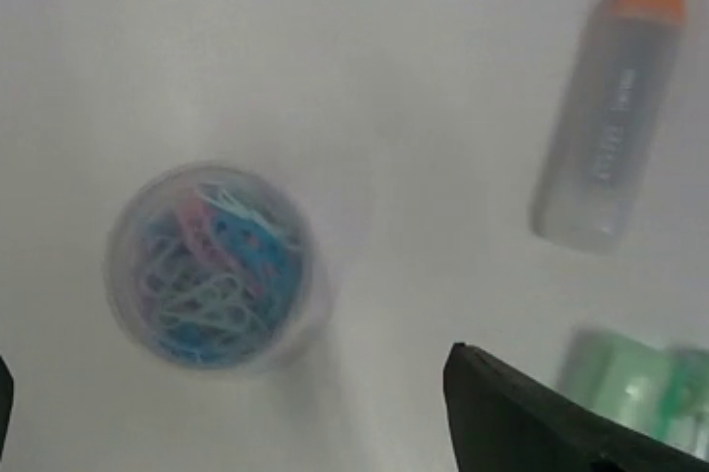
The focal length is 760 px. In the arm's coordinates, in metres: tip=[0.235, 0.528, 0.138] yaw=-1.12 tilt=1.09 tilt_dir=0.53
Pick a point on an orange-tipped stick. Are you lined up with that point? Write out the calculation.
Orange-tipped stick: at (611, 128)
Where the gripper would land if lowered vertically: (291, 393)
Error right in the image: about 0.107 m
Error up in the image: about 0.081 m
Image right, in the arm's axes = (cos(yaw), sin(yaw)) = (cos(-1.12), sin(-1.12)) = (0.436, -0.900)
Image up, in the arm's axes = (-sin(yaw), cos(yaw)) = (0.900, 0.436)
Move = error right * image right + error up * image up = 0.107 * (0.436, -0.900) + 0.081 * (0.900, 0.436) = (0.120, -0.061) m
New position = tip + move = (0.235, 0.528) + (0.120, -0.061) = (0.355, 0.467) m
Distance to move = sqrt(0.120^2 + (-0.061)^2) = 0.135 m
Lined up (within 0.02 m)? 0.135 >= 0.02, so no
